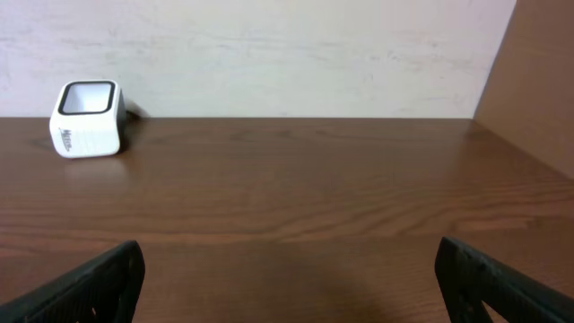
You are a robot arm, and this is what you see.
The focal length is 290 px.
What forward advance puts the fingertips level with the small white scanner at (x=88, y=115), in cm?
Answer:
Looks like 33.7 cm.
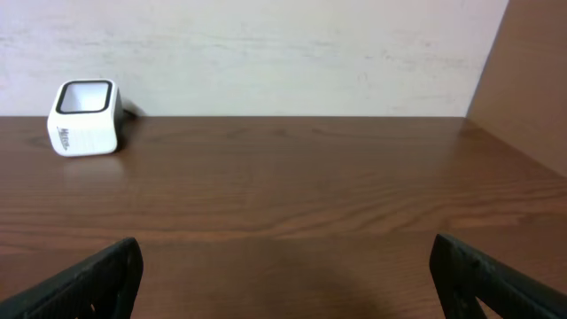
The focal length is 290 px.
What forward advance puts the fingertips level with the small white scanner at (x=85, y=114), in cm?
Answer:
Looks like 33.6 cm.
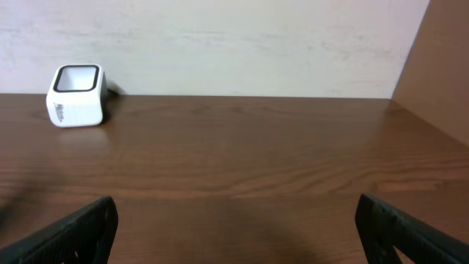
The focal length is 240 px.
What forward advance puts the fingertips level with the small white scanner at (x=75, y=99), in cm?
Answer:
Looks like 33.2 cm.
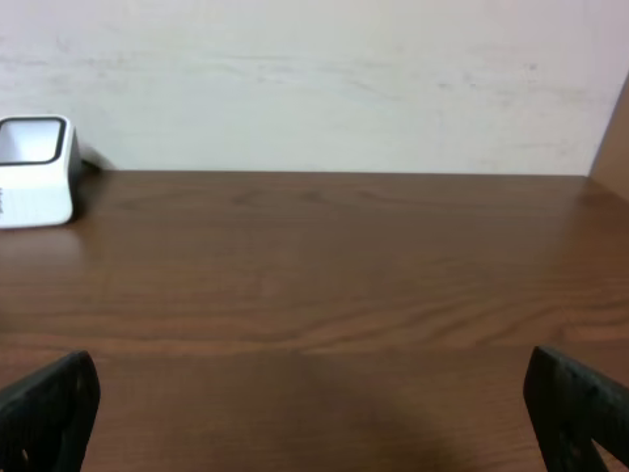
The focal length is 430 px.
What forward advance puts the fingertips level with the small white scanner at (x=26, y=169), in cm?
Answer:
Looks like 33.9 cm.
